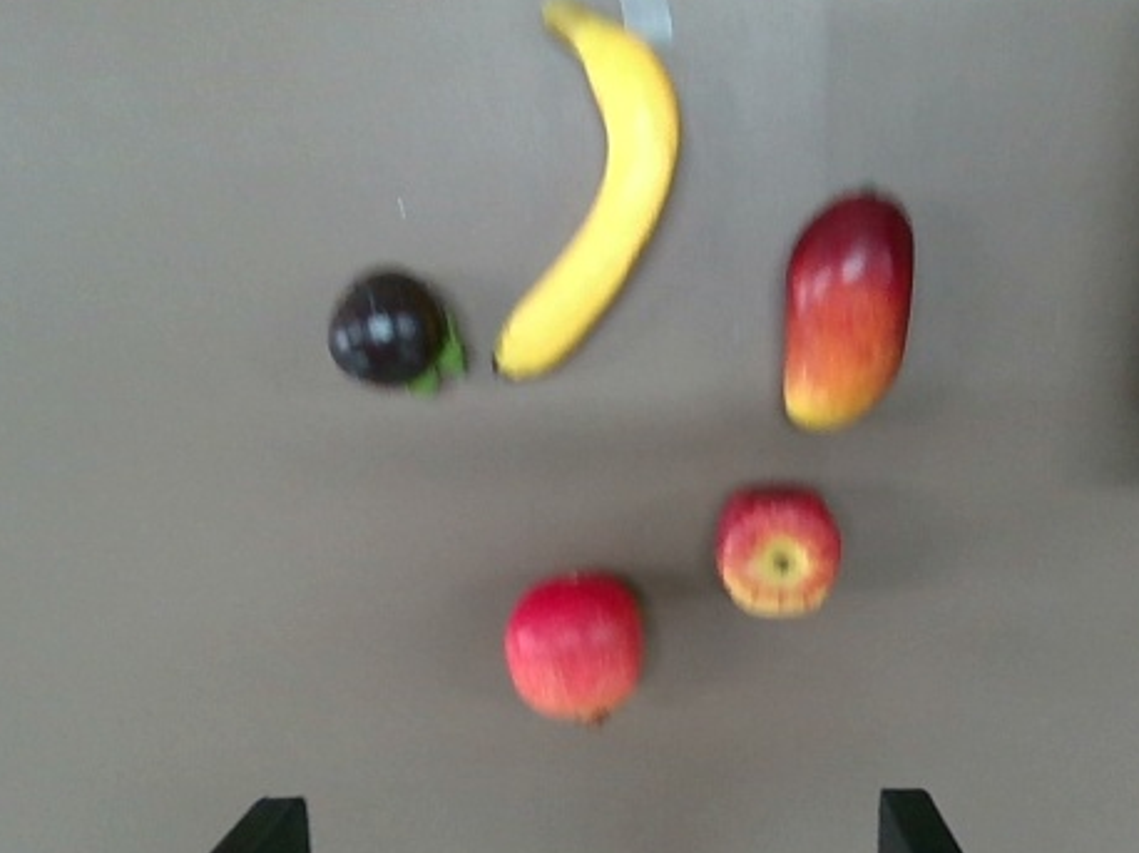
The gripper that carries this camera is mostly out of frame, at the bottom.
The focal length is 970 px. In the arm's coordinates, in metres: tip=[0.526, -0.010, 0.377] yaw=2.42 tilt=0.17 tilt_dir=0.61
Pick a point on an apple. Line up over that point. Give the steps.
Apple: at (779, 540)
Where the gripper would land: (670, 387)
Offset right in the image ≈ 0.056 m
Offset up in the image ≈ -0.070 m
Image right, in the arm's axes = (cos(yaw), sin(yaw)) = (cos(2.42), sin(2.42)) = (-0.751, 0.661)
Image up, in the arm's axes = (-sin(yaw), cos(yaw)) = (-0.661, -0.751)
Move = offset right * image right + offset up * image up = 0.056 * (-0.751, 0.661) + (-0.070) * (-0.661, -0.751) = (0.004, 0.090) m
Goal = tip + move = (0.526, -0.010) + (0.004, 0.090) = (0.530, 0.080) m
Length of the move = sqrt(0.004^2 + 0.090^2) = 0.090 m
Already lined up (within 0.02 m)? 0.090 >= 0.02, so no
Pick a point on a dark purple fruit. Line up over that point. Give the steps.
Dark purple fruit: at (386, 334)
Where the gripper would land: (670, 387)
Offset right in the image ≈ -0.138 m
Offset up in the image ≈ 0.039 m
Image right, in the arm's axes = (cos(yaw), sin(yaw)) = (cos(2.42), sin(2.42)) = (-0.751, 0.661)
Image up, in the arm's axes = (-sin(yaw), cos(yaw)) = (-0.661, -0.751)
Move = offset right * image right + offset up * image up = -0.138 * (-0.751, 0.661) + 0.039 * (-0.661, -0.751) = (0.078, -0.121) m
Goal = tip + move = (0.526, -0.010) + (0.078, -0.121) = (0.604, -0.131) m
Length of the move = sqrt(0.078^2 + (-0.121)^2) = 0.144 m
Already lined up (within 0.02 m)? 0.144 >= 0.02, so no
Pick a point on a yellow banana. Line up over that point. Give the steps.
Yellow banana: at (558, 314)
Where the gripper would land: (670, 387)
Offset right in the image ≈ -0.055 m
Offset up in the image ≈ 0.046 m
Image right, in the arm's axes = (cos(yaw), sin(yaw)) = (cos(2.42), sin(2.42)) = (-0.751, 0.661)
Image up, in the arm's axes = (-sin(yaw), cos(yaw)) = (-0.661, -0.751)
Move = offset right * image right + offset up * image up = -0.055 * (-0.751, 0.661) + 0.046 * (-0.661, -0.751) = (0.011, -0.071) m
Goal = tip + move = (0.526, -0.010) + (0.011, -0.071) = (0.537, -0.081) m
Length of the move = sqrt(0.011^2 + (-0.071)^2) = 0.072 m
Already lined up (within 0.02 m)? 0.072 >= 0.02, so no
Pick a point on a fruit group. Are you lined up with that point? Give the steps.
Fruit group: at (849, 272)
Where the gripper would land: (670, 387)
Offset right in the image ≈ 0.089 m
Offset up in the image ≈ 0.065 m
Image right, in the arm's axes = (cos(yaw), sin(yaw)) = (cos(2.42), sin(2.42)) = (-0.751, 0.661)
Image up, in the arm's axes = (-sin(yaw), cos(yaw)) = (-0.661, -0.751)
Move = offset right * image right + offset up * image up = 0.089 * (-0.751, 0.661) + 0.065 * (-0.661, -0.751) = (-0.110, 0.010) m
Goal = tip + move = (0.526, -0.010) + (-0.110, 0.010) = (0.416, 0.000) m
Length of the move = sqrt((-0.110)^2 + 0.010^2) = 0.110 m
Lined up (within 0.02 m)? 0.110 >= 0.02, so no
